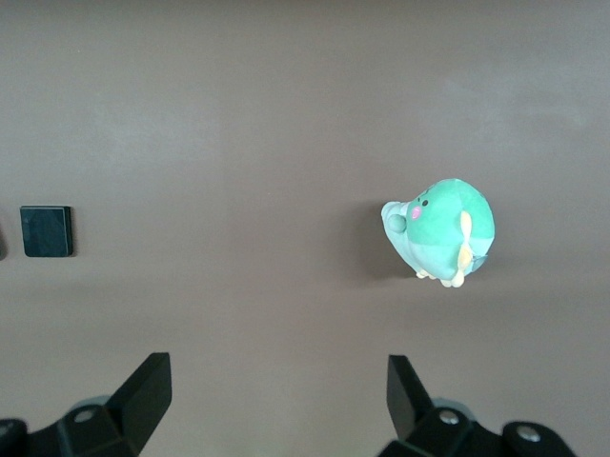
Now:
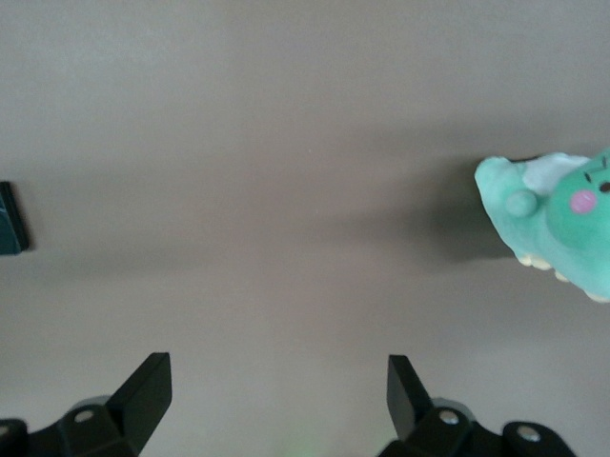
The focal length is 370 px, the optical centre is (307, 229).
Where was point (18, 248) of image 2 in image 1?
[66, 253]
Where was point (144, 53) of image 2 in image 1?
[169, 131]
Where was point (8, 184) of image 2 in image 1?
[69, 208]
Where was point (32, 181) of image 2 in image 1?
[86, 207]
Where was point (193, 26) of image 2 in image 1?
[200, 116]
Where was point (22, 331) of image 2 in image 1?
[53, 321]
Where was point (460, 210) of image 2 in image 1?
[375, 239]
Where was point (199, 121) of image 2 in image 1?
[198, 172]
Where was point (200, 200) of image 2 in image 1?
[194, 224]
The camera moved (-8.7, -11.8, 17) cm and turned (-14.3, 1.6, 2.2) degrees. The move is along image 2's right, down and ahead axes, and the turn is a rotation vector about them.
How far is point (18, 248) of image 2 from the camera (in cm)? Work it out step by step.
Match in image 1: (66, 253)
Lens distortion: small
With the camera's turn undone = (66, 253) rotated by (14.3, -1.6, -2.2) degrees = (47, 169)
Parallax in y = 169 - 248 = -79 px
Pixels from centre = 169 - 229 = -60 px
Depth = (focal length · move down - pixels from centre · move ahead) / parallax = (370 · (-11.8) - (-60) · 17) / (-79) = (-4366 - (-1020)) / (-79) = -3346 / (-79) = 42.4 cm
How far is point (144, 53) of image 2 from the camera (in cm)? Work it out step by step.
Match in image 1: (169, 131)
Lens distortion: small
With the camera's turn undone = (169, 131) rotated by (14.3, -1.6, -2.2) degrees = (136, 27)
Parallax in y = 27 - 53 = -26 px
Pixels from centre = 27 - 229 = -202 px
Depth = (focal length · move down - pixels from centre · move ahead) / parallax = (370 · (-11.8) - (-202) · 17) / (-26) = (-4366 - (-3434)) / (-26) = -932 / (-26) = 35.8 cm
